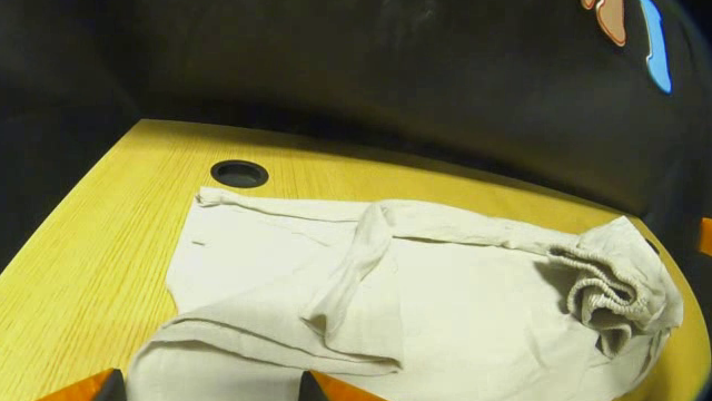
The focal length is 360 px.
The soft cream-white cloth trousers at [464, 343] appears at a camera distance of 185mm.
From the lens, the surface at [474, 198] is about 371mm away.
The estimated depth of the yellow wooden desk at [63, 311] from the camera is 122mm.
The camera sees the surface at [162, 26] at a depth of 241mm.
